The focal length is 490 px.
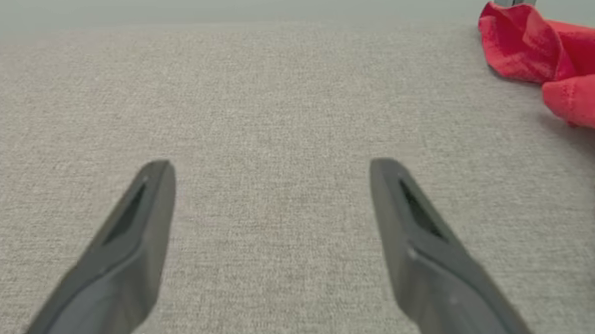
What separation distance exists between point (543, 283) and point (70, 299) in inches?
7.34

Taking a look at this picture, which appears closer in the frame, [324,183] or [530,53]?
[324,183]

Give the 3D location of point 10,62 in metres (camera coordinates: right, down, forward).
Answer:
(-0.234, -0.085, 0.388)

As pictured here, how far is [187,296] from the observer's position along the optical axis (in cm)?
19.9

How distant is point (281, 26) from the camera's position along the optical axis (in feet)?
1.409

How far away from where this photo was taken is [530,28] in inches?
11.86

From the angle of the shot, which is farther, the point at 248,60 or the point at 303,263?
the point at 248,60

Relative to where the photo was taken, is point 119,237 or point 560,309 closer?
point 119,237

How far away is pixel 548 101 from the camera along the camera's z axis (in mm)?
267

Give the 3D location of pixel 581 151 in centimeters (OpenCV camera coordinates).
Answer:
(14.9, -0.8, 25.9)

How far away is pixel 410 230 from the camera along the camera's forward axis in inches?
3.37

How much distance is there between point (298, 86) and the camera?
0.323m

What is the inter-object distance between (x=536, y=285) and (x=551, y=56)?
15.5cm

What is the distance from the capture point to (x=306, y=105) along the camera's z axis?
0.303 meters

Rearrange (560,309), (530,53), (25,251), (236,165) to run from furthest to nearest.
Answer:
1. (530,53)
2. (236,165)
3. (25,251)
4. (560,309)

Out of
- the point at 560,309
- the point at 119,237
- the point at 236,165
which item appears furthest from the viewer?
the point at 236,165

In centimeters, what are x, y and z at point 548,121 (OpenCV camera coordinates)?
(14.2, -2.6, 28.0)

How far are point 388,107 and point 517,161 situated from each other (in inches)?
3.13

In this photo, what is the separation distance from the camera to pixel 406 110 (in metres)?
0.293

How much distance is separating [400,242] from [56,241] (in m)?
0.187

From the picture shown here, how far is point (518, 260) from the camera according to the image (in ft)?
0.682

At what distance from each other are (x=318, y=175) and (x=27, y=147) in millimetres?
170

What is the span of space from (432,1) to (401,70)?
425 mm
